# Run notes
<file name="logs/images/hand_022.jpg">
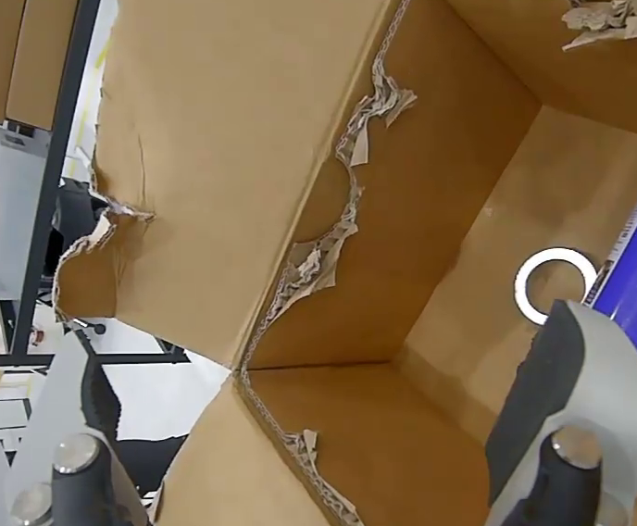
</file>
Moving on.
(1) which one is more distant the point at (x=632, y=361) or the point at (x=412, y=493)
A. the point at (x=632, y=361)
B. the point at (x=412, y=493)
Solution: B
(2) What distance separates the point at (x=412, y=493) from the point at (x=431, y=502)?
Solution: 11 mm
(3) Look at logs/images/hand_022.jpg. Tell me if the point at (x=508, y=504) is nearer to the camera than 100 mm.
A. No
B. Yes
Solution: B
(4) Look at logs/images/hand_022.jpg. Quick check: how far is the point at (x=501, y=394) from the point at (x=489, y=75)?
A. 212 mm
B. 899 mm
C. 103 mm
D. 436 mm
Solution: A
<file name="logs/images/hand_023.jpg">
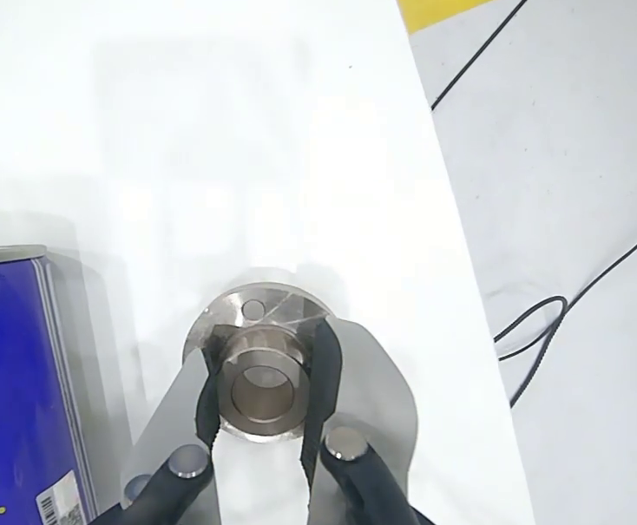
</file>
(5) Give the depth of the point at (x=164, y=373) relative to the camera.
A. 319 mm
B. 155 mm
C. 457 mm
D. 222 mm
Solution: B
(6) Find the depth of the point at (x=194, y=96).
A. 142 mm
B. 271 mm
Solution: A
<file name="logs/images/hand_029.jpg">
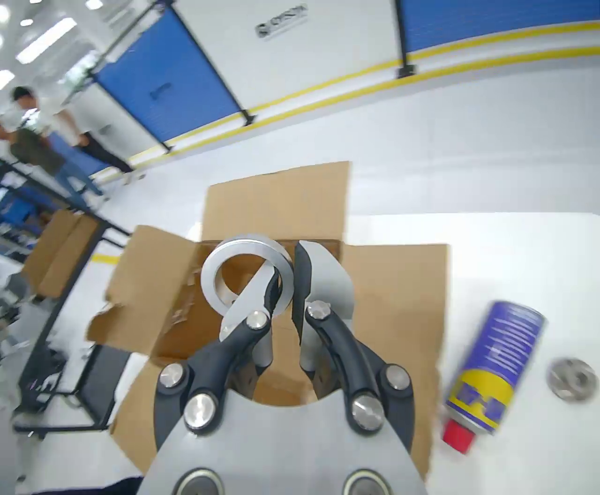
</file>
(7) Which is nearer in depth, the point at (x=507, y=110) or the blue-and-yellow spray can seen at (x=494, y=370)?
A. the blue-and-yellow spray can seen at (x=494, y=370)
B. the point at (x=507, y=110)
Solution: A
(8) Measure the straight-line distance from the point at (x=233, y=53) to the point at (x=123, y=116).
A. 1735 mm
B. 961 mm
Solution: A
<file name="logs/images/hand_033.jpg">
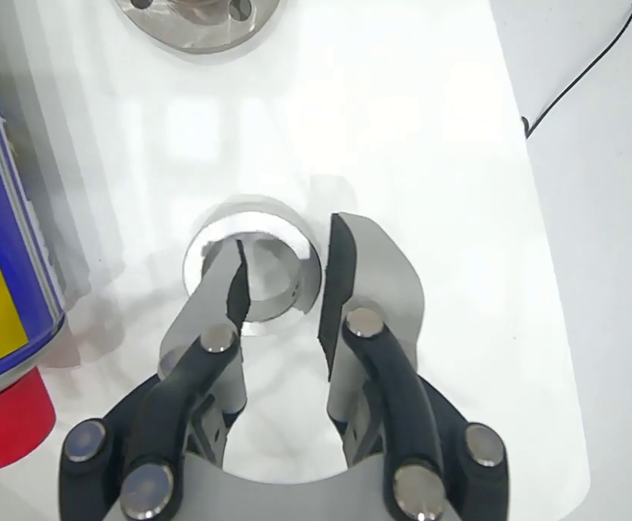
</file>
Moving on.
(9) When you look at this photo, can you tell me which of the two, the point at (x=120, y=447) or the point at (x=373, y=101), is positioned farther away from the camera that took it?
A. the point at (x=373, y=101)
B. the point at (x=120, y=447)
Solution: A
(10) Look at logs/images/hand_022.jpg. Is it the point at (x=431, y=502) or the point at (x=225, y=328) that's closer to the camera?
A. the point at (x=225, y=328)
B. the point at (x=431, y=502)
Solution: B
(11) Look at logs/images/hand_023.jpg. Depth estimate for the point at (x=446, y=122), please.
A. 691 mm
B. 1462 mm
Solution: A
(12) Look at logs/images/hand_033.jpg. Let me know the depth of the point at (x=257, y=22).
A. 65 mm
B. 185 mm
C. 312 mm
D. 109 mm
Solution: D
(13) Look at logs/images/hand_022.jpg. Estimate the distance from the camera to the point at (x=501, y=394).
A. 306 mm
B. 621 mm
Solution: A
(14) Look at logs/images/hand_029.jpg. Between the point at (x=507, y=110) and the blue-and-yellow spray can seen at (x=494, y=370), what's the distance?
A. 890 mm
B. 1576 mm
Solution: B
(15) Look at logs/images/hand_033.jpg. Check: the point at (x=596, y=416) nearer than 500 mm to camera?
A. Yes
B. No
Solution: B
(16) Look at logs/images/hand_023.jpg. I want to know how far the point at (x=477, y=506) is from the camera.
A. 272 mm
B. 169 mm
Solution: B
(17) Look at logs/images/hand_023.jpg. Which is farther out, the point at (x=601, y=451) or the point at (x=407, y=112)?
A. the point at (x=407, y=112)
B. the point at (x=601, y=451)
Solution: B
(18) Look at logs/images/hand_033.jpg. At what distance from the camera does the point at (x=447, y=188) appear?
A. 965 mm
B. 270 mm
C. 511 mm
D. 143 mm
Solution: D
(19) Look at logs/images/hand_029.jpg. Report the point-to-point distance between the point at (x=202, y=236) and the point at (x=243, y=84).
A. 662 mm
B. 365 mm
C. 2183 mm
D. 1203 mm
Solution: C
